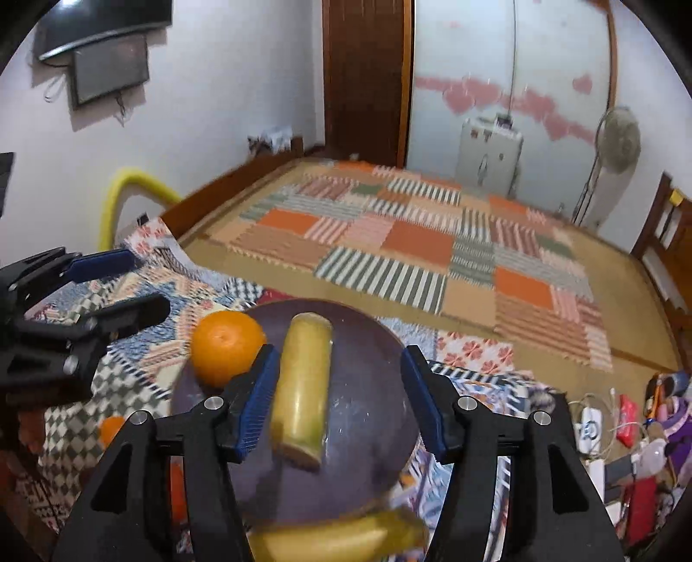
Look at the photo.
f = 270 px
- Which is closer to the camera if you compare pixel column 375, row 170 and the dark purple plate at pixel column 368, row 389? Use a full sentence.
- Of pixel column 375, row 170 and the dark purple plate at pixel column 368, row 389, the shallower in depth is the dark purple plate at pixel column 368, row 389.
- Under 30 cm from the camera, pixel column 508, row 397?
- Yes.
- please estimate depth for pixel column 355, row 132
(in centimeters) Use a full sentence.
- In camera coordinates, pixel column 355, row 132 has a depth of 235.4 cm.
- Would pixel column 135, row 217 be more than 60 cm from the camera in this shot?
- Yes.
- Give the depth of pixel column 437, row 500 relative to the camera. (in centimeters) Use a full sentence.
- From the viewpoint of this photo, pixel column 437, row 500 is 13.6 cm away.
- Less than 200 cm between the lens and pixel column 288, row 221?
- Yes.
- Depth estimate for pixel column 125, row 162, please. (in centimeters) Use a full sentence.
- From the lens, pixel column 125, row 162 is about 86.6 cm away.
